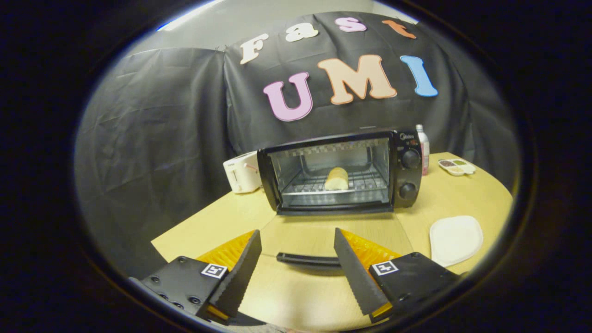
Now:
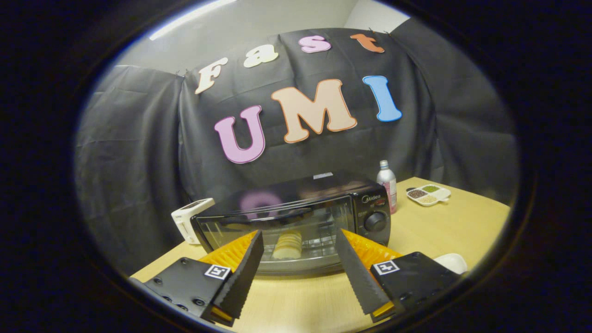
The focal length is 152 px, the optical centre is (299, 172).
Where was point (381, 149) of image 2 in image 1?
[419, 119]
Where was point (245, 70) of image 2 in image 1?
[288, 43]
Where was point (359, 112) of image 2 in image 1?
[398, 84]
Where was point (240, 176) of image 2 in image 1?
[287, 133]
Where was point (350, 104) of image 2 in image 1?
[390, 77]
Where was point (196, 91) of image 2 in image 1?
[241, 62]
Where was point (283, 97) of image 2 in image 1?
[329, 66]
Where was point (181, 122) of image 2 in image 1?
[229, 88]
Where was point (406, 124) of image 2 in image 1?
[442, 102]
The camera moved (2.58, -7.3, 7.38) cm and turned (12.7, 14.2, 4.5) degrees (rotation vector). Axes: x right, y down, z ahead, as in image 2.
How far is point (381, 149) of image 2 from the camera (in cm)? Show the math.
Same point in image 1: (419, 119)
Lens distortion: too large to triangulate
Depth ≈ 63.7 cm
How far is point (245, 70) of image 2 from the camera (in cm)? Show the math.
Same point in image 1: (288, 43)
Lens distortion: too large to triangulate
Depth ≈ 64.5 cm
